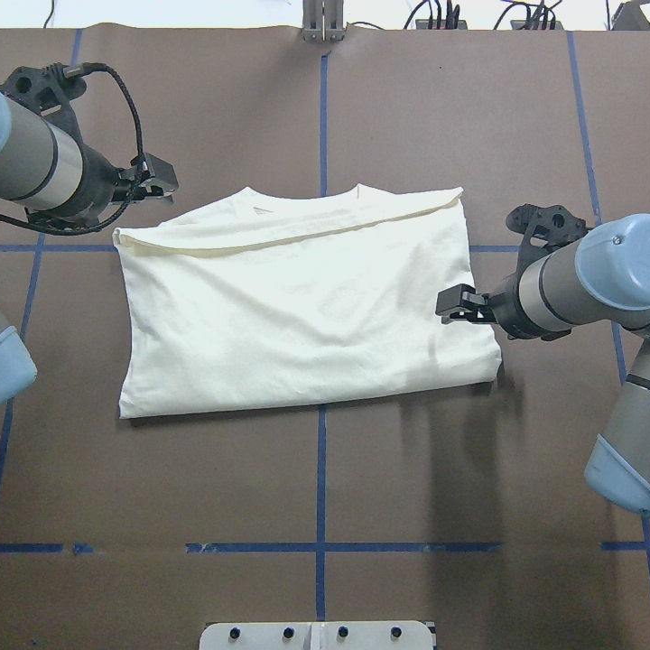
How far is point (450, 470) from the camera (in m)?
0.788
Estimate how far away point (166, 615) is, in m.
0.731
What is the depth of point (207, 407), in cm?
80.4
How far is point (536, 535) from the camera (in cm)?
76.3
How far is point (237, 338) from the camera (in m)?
0.834
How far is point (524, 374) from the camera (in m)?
0.833
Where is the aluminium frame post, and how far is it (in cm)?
(322, 20), 99.1 cm
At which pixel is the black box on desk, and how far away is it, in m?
(629, 15), 1.123 m
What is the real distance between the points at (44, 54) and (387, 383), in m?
0.773
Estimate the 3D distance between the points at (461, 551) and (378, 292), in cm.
34.5
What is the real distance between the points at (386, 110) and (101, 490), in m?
0.683
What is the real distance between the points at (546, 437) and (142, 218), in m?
0.634
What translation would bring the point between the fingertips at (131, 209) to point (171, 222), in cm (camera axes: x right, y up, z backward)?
0.1, 1.3, -17.0
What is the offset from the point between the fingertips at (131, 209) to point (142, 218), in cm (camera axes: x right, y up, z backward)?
-4.4, 2.0, -18.0
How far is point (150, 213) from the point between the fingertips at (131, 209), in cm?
19.2
